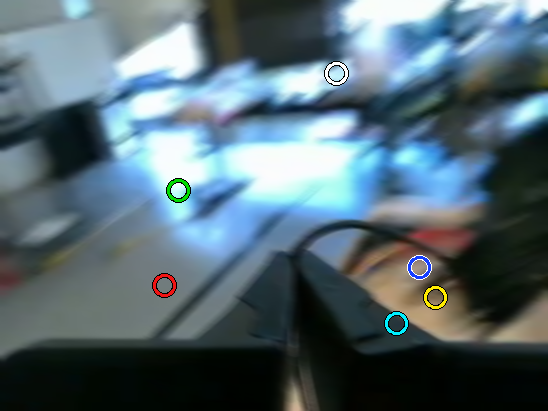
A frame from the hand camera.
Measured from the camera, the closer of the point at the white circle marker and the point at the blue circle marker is the point at the blue circle marker.
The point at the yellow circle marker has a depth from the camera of 0.56 m.
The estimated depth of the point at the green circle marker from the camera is 3.49 m.
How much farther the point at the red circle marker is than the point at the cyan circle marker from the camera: 2.07 m.
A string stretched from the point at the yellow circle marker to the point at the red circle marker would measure 1.84 m.
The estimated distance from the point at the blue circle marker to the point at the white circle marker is 1.81 m.
